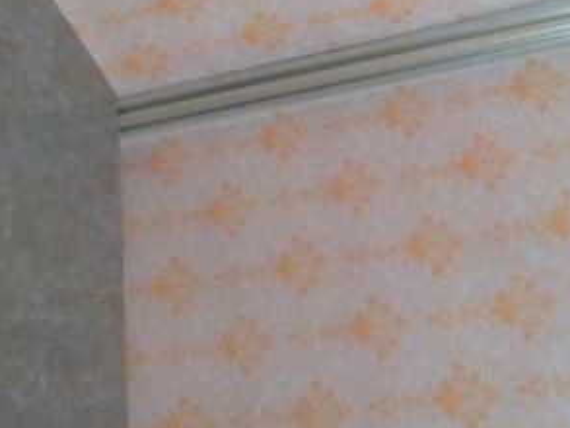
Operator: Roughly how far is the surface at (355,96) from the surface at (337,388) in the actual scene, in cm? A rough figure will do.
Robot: 30 cm.
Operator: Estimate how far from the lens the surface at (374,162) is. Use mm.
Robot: 776 mm.
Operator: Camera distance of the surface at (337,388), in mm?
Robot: 695 mm.
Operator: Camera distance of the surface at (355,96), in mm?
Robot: 806 mm.
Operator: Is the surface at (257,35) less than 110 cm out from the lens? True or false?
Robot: True.
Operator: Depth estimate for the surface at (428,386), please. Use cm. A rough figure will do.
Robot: 69 cm.
